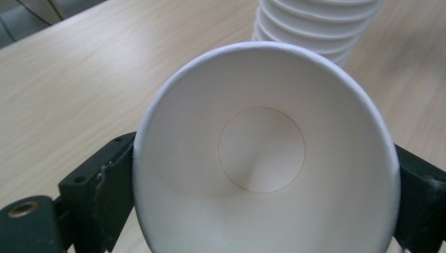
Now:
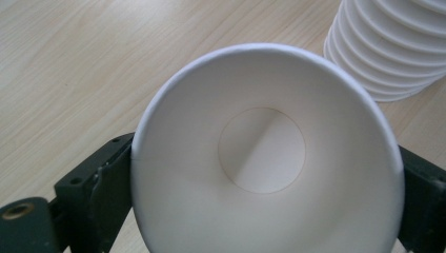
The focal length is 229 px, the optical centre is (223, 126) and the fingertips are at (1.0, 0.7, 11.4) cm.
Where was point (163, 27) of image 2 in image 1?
[131, 75]
